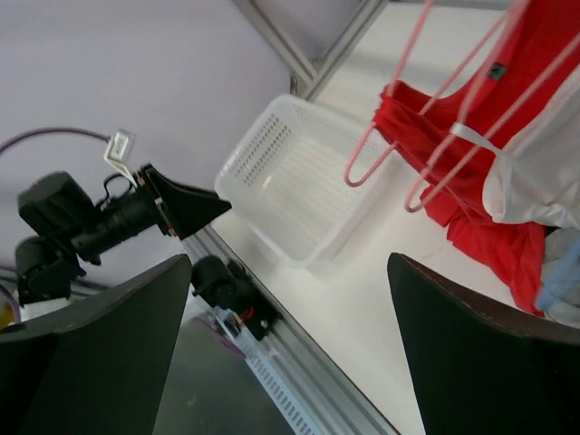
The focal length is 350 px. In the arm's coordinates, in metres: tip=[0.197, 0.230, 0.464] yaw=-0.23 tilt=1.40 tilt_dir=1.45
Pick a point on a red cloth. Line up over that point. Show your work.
Red cloth: at (510, 248)
Where the gripper would land: (465, 362)
Gap right in the image ≈ 0.092 m
Gap up in the image ≈ 0.134 m
Image right, in the arm's axes = (cos(yaw), sin(yaw)) = (cos(-0.23), sin(-0.23)) = (0.974, -0.228)
Image up, in the arm's axes = (-sin(yaw), cos(yaw)) = (0.228, 0.974)
Move = gap right · image right + gap up · image up = 0.092 · (0.974, -0.228) + 0.134 · (0.228, 0.974) = (0.120, 0.110) m
New position = tip + move = (0.197, 0.230) + (0.120, 0.110) = (0.317, 0.340) m
Length of the move = √(0.120² + 0.110²) = 0.163 m
Lined up before the move (within 0.02 m)? 0.163 ≥ 0.02, so no
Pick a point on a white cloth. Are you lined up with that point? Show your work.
White cloth: at (532, 181)
Where the gripper would land: (465, 362)
Gap right in the image ≈ 0.126 m
Gap up in the image ≈ 0.153 m
Image right, in the arm's axes = (cos(yaw), sin(yaw)) = (cos(-0.23), sin(-0.23)) = (0.974, -0.228)
Image up, in the arm's axes = (-sin(yaw), cos(yaw)) = (0.228, 0.974)
Move = gap right · image right + gap up · image up = 0.126 · (0.974, -0.228) + 0.153 · (0.228, 0.974) = (0.158, 0.120) m
New position = tip + move = (0.197, 0.230) + (0.158, 0.120) = (0.355, 0.350) m
Length of the move = √(0.158² + 0.120²) = 0.198 m
Lined up (within 0.02 m)? 0.198 ≥ 0.02, so no
